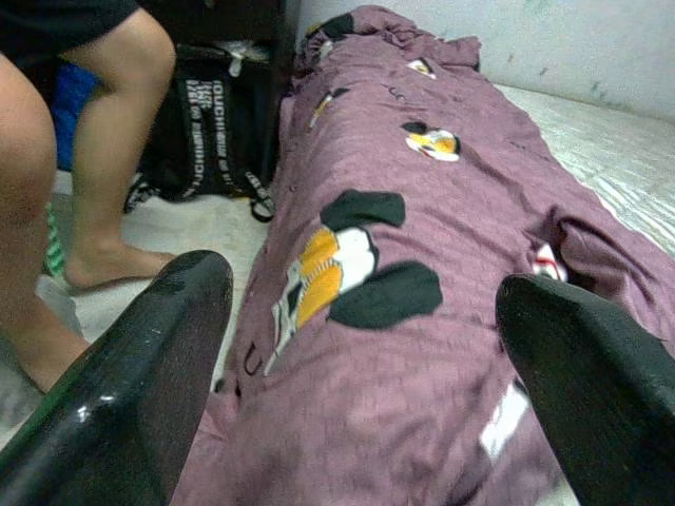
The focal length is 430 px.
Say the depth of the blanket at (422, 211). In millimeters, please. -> 493
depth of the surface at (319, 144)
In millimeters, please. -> 735
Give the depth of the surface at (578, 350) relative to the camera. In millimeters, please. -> 71
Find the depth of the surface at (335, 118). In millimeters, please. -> 776
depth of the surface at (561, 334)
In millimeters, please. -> 76
